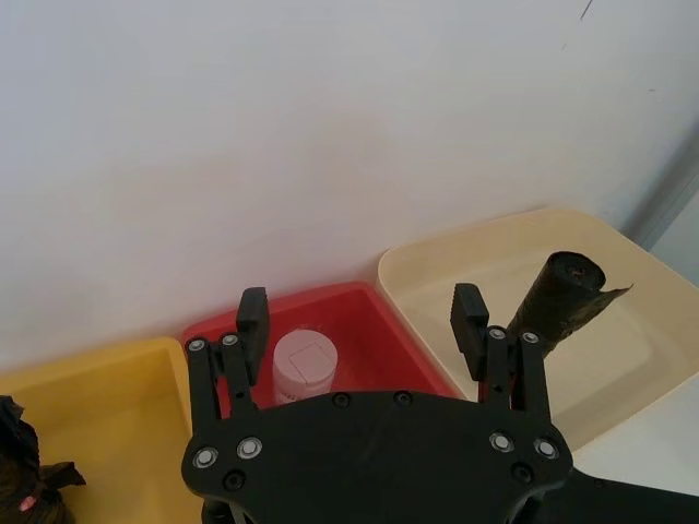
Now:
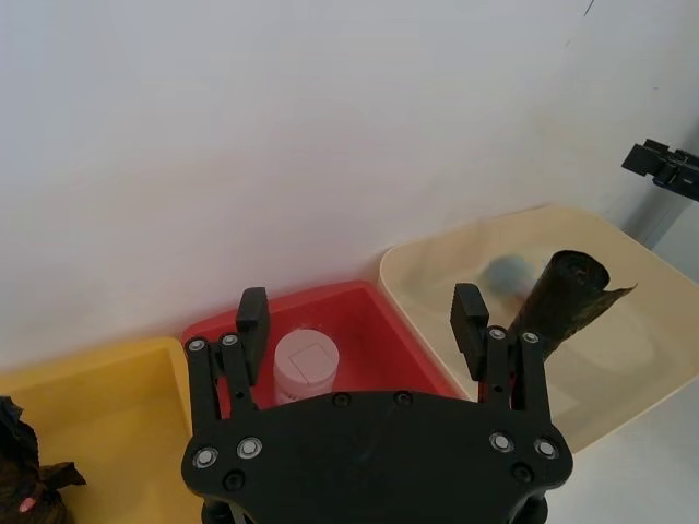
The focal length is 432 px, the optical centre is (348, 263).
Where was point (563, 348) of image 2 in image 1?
[559, 348]
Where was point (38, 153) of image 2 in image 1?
[39, 155]
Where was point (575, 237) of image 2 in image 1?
[572, 238]
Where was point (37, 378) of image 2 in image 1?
[37, 378]
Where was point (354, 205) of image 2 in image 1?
[352, 207]
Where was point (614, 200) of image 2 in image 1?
[612, 201]
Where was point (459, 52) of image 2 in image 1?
[456, 55]
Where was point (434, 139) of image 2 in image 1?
[432, 140]
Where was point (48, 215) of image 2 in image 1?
[49, 216]
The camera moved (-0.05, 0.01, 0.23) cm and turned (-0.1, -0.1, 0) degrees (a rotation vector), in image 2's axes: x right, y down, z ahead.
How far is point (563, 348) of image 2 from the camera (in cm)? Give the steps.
Same point in image 1: (559, 348)
Lens distortion: small
Corrected for the turn = (559, 348) rotated by (0.1, 0.1, 0) degrees = (560, 347)
Parallax in x = 560 - 563 = -3 px, too small to triangulate
Depth ≈ 53.3 cm
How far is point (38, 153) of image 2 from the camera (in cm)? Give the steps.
Same point in image 1: (39, 155)
Lens distortion: small
Corrected for the turn = (39, 155) rotated by (0.1, 0.1, 0) degrees = (40, 154)
Parallax in x = 40 - 38 = 2 px, too small to triangulate
Depth ≈ 21.7 cm
